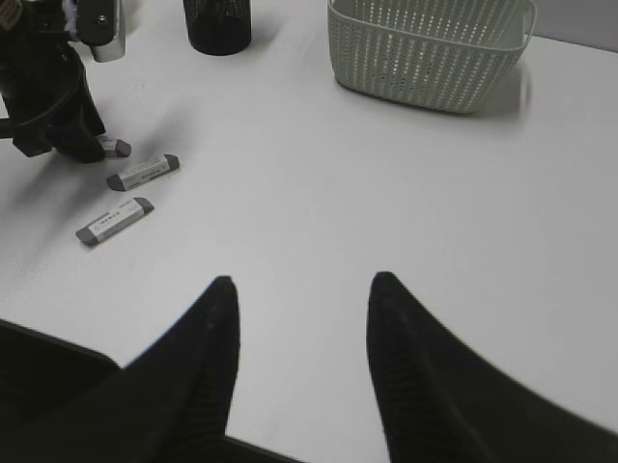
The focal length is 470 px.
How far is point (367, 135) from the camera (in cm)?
49.3
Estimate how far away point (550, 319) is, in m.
0.373
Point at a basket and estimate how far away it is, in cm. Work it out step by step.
Pixel: (440, 55)
Endpoints: (330, 56), (519, 56)
Span in pixels = 519 - 330 = 189 px
True span ≈ 18.8 cm
Depth = focal length · true span / span in pixels = 470 · 18.8 / 189 = 46.8 cm
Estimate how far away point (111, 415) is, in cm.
6.4
